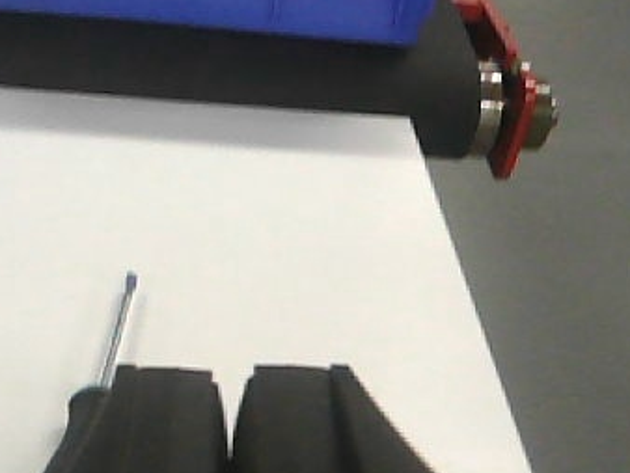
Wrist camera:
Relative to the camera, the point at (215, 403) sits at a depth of 108 millimeters.
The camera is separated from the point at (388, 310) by 555 millimeters.
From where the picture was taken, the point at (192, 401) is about 107 millimeters away.
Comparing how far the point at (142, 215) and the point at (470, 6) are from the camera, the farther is the point at (470, 6).
